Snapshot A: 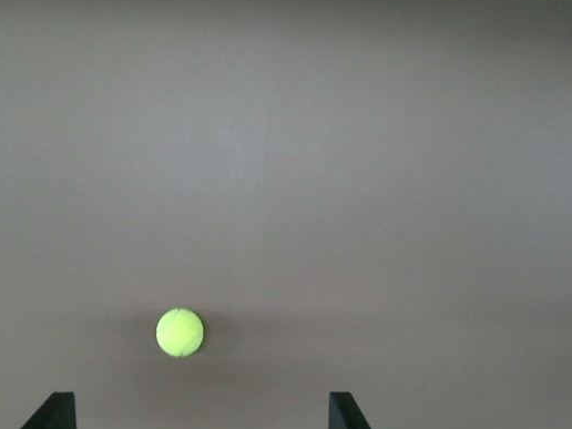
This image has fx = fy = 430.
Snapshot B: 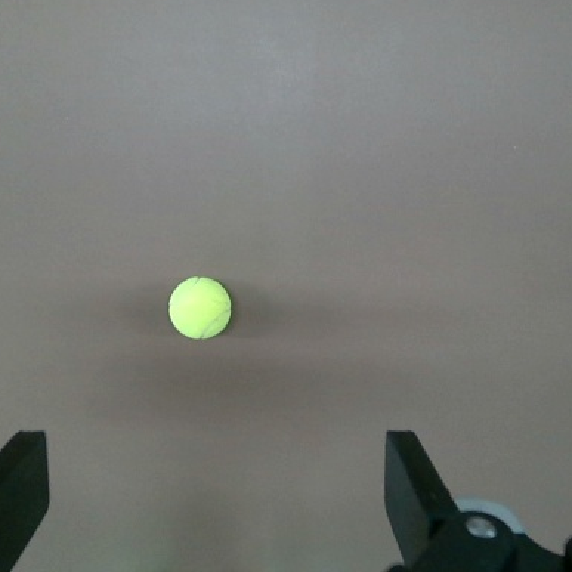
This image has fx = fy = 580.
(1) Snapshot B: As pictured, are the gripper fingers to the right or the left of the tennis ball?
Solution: right
